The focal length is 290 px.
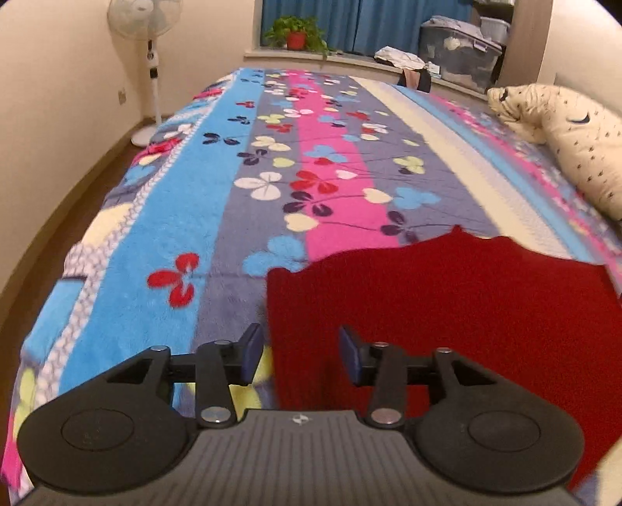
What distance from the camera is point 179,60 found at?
1.392m

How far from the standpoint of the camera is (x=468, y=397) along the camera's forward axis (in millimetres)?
60

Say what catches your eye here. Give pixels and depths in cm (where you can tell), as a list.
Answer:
- standing fan (153, 60): 123.7 cm
- red knitted garment (466, 311): 23.4 cm
- cream star-print pillow (575, 140)
- potted plant (295, 33): 152.7 cm

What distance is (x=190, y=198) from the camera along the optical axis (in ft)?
1.143

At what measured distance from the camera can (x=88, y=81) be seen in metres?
0.958

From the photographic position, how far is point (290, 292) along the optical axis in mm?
234

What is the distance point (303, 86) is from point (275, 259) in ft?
2.821

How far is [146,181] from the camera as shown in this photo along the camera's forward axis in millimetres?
364

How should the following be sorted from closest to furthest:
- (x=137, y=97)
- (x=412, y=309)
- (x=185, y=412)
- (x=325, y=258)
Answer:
(x=185, y=412)
(x=412, y=309)
(x=325, y=258)
(x=137, y=97)

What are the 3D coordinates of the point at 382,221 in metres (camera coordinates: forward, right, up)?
(0.361, 0.102, 0.050)

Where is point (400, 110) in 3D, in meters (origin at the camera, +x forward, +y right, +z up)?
(0.836, 0.325, 0.502)

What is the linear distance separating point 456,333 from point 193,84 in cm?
199.6

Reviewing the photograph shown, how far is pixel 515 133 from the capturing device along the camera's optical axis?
3.580ft

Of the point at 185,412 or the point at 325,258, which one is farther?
the point at 325,258

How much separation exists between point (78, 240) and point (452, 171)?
1.318 m

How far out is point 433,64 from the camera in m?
1.694

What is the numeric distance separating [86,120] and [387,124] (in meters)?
1.444

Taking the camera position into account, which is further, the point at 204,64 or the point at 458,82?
the point at 458,82
